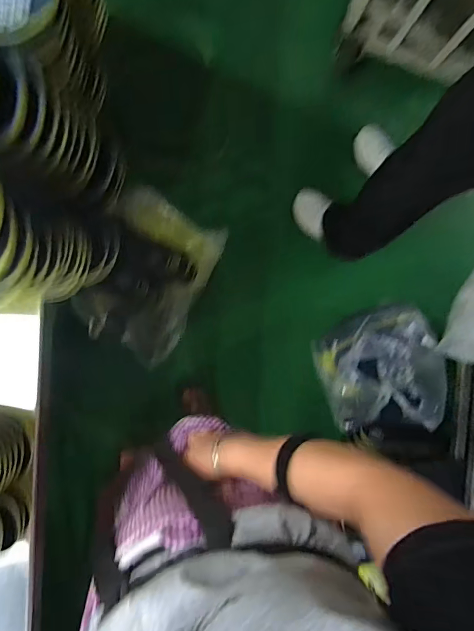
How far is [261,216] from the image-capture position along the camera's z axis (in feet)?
3.800

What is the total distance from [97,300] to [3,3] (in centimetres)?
75.8

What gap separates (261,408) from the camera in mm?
1130

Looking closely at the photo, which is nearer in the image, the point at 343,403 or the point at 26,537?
the point at 26,537

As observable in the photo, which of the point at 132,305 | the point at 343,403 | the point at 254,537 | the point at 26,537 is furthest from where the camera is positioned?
the point at 343,403

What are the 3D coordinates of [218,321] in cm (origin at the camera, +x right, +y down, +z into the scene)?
(-6.2, 2.6, 115.1)

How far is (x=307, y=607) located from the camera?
20.0 centimetres

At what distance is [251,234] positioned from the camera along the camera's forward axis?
115.1 centimetres

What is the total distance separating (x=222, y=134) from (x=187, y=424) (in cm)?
92.8

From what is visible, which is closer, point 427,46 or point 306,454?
point 306,454

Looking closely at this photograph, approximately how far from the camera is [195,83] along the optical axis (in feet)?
3.905

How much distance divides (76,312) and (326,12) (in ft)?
4.373

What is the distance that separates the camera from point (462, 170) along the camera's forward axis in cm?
82.3

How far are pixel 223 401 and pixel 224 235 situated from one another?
47.9 centimetres

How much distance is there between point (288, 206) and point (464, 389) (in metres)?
0.673

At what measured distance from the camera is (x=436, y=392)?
108.8cm

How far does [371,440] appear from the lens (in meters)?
1.125

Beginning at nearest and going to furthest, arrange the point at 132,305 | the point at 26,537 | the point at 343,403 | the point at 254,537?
the point at 254,537 → the point at 26,537 → the point at 132,305 → the point at 343,403

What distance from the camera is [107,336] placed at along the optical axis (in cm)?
103.9

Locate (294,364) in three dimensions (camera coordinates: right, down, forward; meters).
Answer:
(0.156, 0.149, 1.155)

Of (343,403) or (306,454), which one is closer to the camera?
(306,454)

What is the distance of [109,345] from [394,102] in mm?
1001

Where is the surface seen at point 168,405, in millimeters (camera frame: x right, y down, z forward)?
(-201, 262, 1082)
